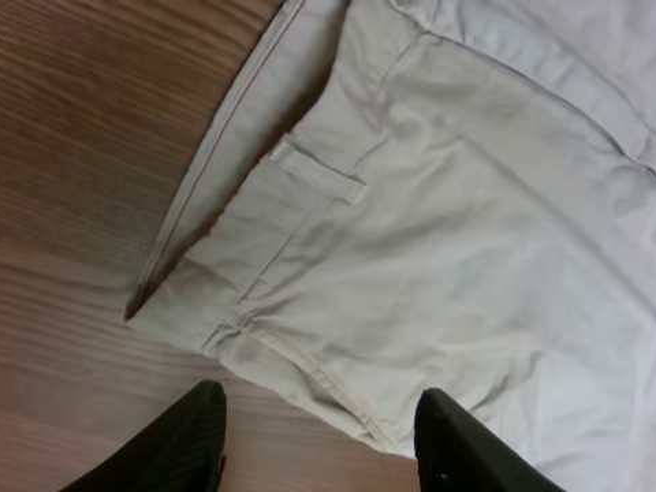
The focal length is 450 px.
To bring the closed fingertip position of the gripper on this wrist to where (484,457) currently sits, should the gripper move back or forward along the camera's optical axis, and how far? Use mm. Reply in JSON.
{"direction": "back", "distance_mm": 32}

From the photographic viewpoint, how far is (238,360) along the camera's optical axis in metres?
0.280

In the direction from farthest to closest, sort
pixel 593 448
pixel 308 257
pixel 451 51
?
pixel 593 448 → pixel 308 257 → pixel 451 51

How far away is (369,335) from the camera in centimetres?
28.5

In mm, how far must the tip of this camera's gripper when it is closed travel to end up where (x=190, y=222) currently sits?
171

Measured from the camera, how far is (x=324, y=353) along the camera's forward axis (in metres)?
0.286

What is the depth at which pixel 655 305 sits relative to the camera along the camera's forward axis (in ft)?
0.998

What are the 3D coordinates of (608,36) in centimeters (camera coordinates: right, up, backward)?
(14.7, 11.0, -23.2)

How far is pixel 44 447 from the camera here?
28.9 cm

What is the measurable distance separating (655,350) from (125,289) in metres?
0.363

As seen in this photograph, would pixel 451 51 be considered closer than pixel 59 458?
Yes

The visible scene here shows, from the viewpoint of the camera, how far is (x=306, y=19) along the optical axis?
212 millimetres

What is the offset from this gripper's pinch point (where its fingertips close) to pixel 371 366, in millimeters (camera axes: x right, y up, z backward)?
(30, -46, -199)

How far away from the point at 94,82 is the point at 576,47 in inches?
9.62

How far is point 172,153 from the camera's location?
0.227 m

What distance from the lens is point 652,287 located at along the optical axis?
298 millimetres

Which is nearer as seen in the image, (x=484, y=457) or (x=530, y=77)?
(x=484, y=457)

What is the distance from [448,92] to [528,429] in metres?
0.257

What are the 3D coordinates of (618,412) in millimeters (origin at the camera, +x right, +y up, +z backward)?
(223, -128, -339)

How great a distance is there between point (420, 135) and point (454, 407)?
184mm

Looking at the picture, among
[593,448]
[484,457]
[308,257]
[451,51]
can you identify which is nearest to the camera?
[484,457]

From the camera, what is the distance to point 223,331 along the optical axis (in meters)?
0.271

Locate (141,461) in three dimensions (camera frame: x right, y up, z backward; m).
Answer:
(-0.026, -0.030, -0.060)

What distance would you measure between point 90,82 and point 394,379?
0.249 metres

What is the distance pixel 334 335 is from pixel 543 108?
0.178 meters

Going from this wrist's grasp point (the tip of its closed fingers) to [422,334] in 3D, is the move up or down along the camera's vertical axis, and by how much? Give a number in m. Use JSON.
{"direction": "down", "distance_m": 0.023}
